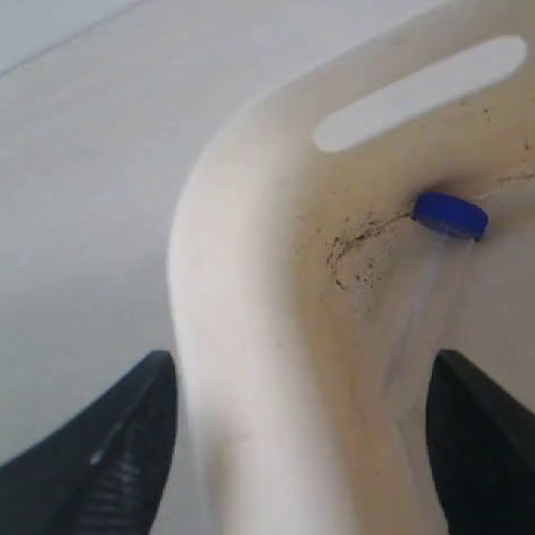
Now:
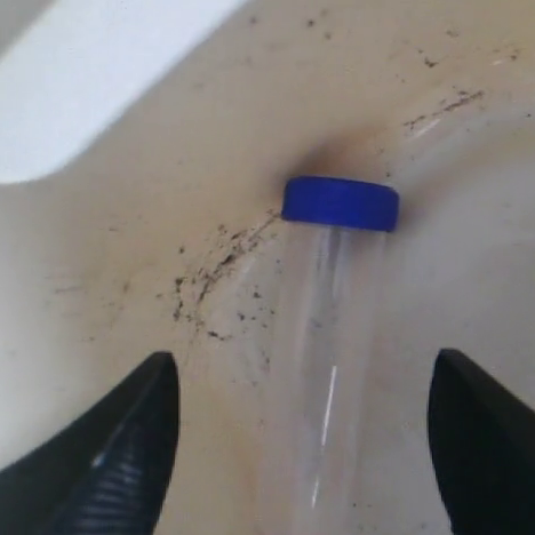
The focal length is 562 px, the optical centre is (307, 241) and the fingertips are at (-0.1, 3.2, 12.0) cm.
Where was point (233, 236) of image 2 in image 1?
[370, 222]
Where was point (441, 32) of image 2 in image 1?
out of view
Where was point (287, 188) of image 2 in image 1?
[420, 198]
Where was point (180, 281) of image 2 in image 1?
[337, 239]
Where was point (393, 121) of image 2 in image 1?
[492, 176]
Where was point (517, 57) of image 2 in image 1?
out of view
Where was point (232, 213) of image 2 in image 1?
[379, 206]
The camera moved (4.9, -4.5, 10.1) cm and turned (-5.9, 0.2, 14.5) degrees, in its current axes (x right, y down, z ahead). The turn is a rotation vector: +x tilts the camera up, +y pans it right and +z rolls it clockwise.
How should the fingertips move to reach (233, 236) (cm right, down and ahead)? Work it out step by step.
In image 1: (370, 222)
Lens distortion: small
Without the rotation = (370, 222) rotated by (5.9, -0.2, -14.5) degrees = (354, 149)
Disparity in x = 354 - 233 = 121 px
Pixels from centre = 354 - 307 = 47 px
Depth = (focal length * move right - pixels from centre * move ahead) / disparity = (562 * 4.9 - 47 * 10.1) / 121 = (2753.8 - 474.7) / 121 = 2279.1 / 121 = 18.8 cm
Right of the camera = (x - centre x) * depth / focal length = (233 - 307) * 18.8 / 562 = -2.5 cm
Down from the camera = (y - centre y) * depth / focal length = (236 - 241) * 18.8 / 562 = -0.2 cm
From the fingertips = (right, down, depth) - fingertips = (-2.5, -0.2, 18.8) - (-0.1, 3.2, 12.0) = (-2.4, -3.4, 6.8) cm
Is that point where the fingertips would close? no
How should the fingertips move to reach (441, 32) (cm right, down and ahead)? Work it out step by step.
In image 1: out of view, so can't triangulate
Depth: about 13.3 cm
Right of the camera = (x - centre x) * depth / focal length = (441 - 307) * 13.3 / 562 = 3.2 cm
Down from the camera = (y - centre y) * depth / focal length = (32 - 241) * 13.3 / 562 = -4.9 cm
From the fingertips = (right, down, depth) - fingertips = (3.2, -4.9, 13.3) - (-0.1, 3.2, 12.0) = (3.3, -8.1, 1.3) cm
Is that point where the fingertips would close? no
